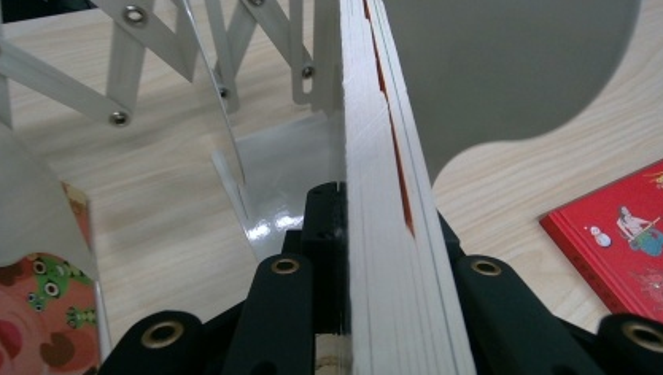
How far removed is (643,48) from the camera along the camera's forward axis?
0.338 meters

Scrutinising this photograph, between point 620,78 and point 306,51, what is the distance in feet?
0.986

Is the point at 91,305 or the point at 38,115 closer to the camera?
the point at 91,305

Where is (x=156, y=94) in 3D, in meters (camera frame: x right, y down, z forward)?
(-0.128, -0.068, 0.252)

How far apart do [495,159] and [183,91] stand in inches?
9.18

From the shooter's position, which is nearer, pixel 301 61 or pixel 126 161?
pixel 301 61

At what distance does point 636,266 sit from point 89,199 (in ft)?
1.065

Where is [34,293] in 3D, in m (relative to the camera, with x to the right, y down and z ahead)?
(-0.123, 0.044, 0.142)

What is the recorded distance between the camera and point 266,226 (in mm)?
204

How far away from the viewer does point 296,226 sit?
0.205 meters

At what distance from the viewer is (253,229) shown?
0.202m

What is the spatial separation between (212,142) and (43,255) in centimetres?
11.1

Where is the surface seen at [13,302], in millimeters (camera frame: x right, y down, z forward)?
(-123, 44, 133)

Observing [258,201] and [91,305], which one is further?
[258,201]

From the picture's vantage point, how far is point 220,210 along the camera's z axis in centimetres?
20.7

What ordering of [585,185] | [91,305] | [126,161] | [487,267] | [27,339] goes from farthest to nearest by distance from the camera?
1. [585,185]
2. [126,161]
3. [91,305]
4. [27,339]
5. [487,267]

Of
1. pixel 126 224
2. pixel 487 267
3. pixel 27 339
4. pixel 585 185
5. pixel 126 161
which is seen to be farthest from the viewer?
pixel 585 185

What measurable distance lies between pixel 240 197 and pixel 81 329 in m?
0.100

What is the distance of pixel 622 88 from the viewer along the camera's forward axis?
30.3 cm

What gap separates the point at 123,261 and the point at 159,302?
0.033 meters

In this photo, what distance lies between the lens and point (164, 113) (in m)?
0.243

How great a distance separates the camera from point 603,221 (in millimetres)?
214

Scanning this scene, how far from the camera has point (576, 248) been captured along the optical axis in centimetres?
20.3
